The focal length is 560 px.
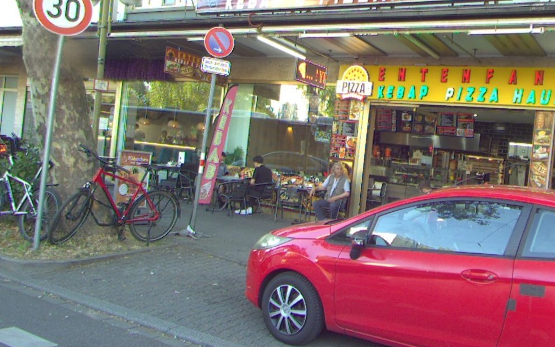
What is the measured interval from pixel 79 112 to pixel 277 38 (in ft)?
12.6

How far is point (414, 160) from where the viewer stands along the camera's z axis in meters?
14.1

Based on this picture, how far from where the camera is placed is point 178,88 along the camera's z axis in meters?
16.9

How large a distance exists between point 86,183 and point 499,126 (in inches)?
456

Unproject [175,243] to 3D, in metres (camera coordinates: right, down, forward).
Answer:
(-1.37, 0.92, 7.89)

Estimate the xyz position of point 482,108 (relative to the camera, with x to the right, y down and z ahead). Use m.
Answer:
(3.60, -1.10, 9.41)

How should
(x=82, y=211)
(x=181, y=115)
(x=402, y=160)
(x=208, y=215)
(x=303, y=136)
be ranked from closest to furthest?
(x=82, y=211), (x=208, y=215), (x=303, y=136), (x=402, y=160), (x=181, y=115)

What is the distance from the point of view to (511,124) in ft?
48.2

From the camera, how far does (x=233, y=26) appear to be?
10456mm

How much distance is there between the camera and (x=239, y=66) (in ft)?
42.5

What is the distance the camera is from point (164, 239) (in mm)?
8022

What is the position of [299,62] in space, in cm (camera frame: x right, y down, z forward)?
(49, -229, 1200)

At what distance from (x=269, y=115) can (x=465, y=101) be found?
5429 millimetres

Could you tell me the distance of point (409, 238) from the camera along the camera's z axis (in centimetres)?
442

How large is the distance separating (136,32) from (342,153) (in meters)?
4.81

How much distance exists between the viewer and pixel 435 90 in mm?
9960

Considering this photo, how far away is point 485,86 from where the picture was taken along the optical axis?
935 cm

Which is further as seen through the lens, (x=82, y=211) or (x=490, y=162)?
(x=490, y=162)

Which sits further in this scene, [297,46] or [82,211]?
[297,46]

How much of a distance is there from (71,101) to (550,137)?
717cm

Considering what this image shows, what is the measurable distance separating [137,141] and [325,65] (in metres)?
8.71

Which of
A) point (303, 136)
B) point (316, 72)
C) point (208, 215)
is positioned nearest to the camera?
point (316, 72)

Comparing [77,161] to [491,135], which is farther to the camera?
[491,135]
